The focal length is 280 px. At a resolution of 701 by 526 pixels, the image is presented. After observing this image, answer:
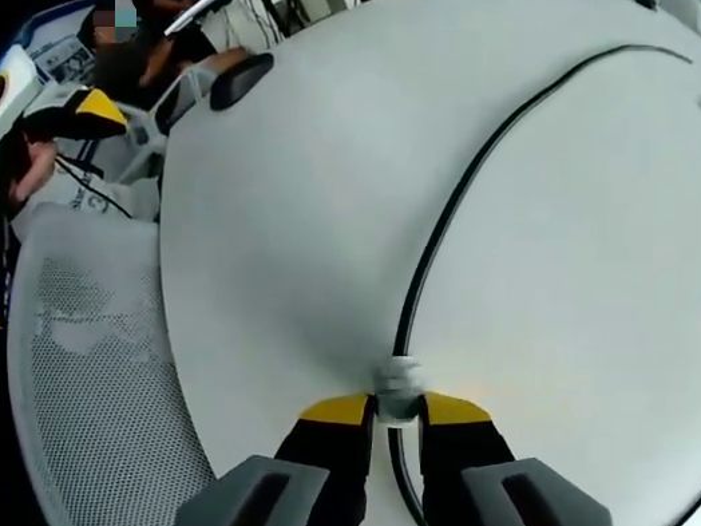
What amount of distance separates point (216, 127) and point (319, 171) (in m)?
0.188

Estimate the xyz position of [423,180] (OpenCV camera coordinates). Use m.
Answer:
(0.042, -0.048, 0.156)

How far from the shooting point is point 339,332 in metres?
0.143

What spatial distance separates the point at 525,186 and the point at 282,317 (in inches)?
6.17

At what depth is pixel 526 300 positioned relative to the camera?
0.375ft

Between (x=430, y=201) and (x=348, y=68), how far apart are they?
0.179 metres

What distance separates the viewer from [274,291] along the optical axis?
0.166 m

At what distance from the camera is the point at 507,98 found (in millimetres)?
156

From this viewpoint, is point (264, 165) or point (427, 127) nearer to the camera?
point (427, 127)

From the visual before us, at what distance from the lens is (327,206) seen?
17.3 cm

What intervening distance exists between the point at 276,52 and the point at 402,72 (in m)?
0.230

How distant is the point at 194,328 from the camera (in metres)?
0.183

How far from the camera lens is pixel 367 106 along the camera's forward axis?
196 millimetres

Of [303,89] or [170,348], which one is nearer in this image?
[170,348]

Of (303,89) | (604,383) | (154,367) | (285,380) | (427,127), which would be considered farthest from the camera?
(303,89)

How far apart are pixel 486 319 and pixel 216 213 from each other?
0.211 m

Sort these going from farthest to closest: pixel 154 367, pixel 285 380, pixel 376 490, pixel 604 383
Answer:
pixel 154 367, pixel 285 380, pixel 376 490, pixel 604 383

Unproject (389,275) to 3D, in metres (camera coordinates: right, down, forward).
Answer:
(0.020, 0.006, 0.144)

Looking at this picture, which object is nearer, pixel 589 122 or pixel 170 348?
pixel 589 122

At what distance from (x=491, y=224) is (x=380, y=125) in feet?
0.351

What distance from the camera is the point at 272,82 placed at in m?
0.270

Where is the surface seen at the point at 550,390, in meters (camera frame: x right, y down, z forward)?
(0.089, 0.060, 0.096)

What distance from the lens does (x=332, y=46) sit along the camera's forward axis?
26.2cm
